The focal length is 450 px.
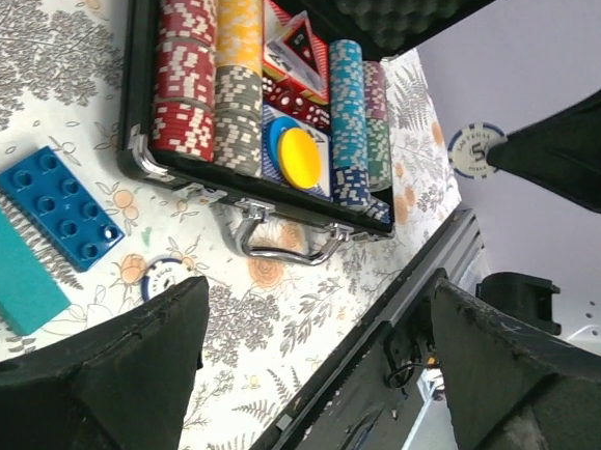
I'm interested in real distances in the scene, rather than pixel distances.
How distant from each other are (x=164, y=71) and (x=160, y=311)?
0.209m

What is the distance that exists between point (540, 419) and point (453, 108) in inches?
29.05

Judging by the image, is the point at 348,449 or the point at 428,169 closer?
the point at 348,449

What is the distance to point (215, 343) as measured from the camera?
0.316 metres

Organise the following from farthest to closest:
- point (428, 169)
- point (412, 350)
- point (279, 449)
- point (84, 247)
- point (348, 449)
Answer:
1. point (428, 169)
2. point (412, 350)
3. point (348, 449)
4. point (279, 449)
5. point (84, 247)

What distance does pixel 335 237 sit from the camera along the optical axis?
1.309 feet

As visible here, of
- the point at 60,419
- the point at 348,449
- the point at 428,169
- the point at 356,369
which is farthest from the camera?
the point at 428,169

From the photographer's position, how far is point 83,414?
75 millimetres

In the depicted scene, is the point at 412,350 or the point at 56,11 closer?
the point at 56,11

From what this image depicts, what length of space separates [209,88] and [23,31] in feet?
0.338

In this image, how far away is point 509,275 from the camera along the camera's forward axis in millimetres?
477

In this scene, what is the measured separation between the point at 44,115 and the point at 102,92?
0.041 meters

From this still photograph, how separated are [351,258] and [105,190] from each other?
26.3 cm

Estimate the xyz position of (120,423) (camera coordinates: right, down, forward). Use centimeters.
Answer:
(-3.5, 3.9, 8.8)

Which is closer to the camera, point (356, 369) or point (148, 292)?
point (148, 292)

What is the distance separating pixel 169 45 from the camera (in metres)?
0.282

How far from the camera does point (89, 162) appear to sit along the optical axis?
269 mm

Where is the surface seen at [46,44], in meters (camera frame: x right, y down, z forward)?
(-0.145, -0.104, 0.262)

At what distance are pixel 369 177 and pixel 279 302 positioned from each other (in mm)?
147

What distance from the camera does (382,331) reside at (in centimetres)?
48.0

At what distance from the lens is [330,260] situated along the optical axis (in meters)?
0.437

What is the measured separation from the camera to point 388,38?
0.495 m

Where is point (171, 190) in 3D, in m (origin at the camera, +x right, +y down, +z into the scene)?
(-0.086, -0.023, 0.305)
